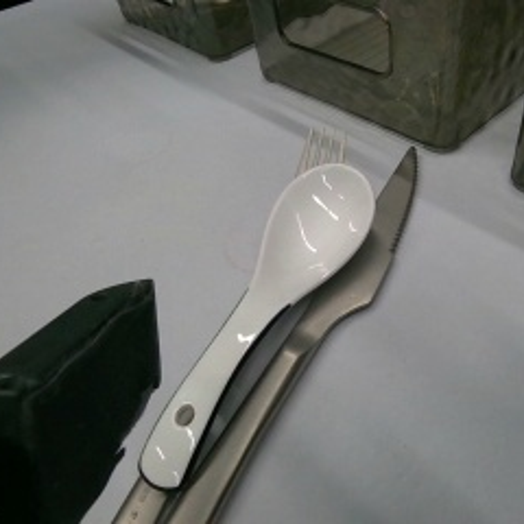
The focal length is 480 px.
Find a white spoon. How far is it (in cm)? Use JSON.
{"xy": [322, 212], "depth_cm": 19.2}
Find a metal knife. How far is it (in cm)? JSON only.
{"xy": [346, 295], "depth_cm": 18.2}
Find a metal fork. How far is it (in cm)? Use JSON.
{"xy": [326, 143], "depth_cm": 25.3}
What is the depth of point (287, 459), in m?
0.14
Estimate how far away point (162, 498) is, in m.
0.14
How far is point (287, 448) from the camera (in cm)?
14.6
